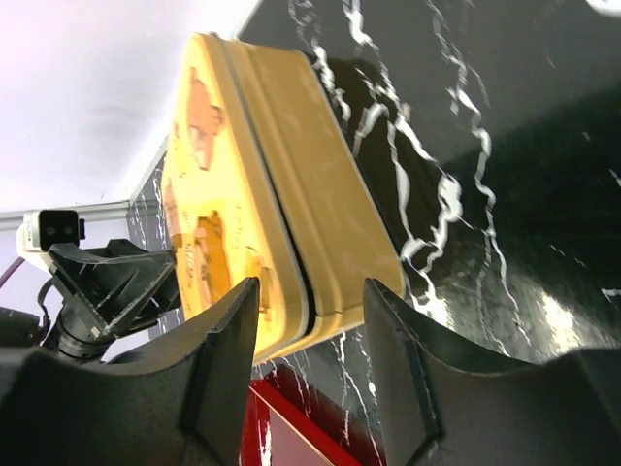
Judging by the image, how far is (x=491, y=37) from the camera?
150mm

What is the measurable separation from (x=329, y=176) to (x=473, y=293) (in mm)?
92

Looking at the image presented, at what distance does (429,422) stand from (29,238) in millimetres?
416

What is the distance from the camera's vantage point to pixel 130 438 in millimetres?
53

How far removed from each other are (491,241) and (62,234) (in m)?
0.383

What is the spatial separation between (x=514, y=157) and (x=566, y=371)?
135 millimetres

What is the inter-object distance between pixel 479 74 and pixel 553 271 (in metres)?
0.084

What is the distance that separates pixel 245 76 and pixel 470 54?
0.114 metres

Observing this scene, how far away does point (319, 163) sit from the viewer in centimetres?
20.3

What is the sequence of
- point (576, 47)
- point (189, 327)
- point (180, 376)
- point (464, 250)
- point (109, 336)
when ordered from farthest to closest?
point (109, 336)
point (464, 250)
point (576, 47)
point (189, 327)
point (180, 376)

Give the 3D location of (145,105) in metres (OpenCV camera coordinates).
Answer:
(-0.202, -0.157, 0.450)

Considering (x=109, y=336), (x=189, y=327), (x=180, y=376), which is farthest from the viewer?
(x=109, y=336)

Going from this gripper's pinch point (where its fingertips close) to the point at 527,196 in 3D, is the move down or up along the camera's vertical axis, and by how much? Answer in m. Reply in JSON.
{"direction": "up", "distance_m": 0.035}

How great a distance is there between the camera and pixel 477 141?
6.32 inches

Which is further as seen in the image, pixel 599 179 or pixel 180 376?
pixel 599 179

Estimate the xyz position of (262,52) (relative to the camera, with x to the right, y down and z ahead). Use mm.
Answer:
(-30, -107, 220)

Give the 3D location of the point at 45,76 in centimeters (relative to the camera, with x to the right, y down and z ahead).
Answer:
(-25.6, -15.3, 35.7)

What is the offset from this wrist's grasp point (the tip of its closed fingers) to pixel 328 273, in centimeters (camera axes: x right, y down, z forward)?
(0.8, -0.2, 3.0)

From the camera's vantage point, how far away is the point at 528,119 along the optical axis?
5.63 inches

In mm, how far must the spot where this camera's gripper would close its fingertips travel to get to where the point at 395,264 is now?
66

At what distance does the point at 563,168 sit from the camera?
0.136 meters

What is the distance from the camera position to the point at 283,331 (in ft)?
0.543

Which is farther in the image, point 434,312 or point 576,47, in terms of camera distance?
point 434,312

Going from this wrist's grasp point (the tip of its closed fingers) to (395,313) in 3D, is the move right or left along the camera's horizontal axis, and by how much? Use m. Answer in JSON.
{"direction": "right", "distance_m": 0.024}

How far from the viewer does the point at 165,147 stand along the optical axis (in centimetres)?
51.5

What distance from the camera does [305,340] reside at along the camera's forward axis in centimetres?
18.1
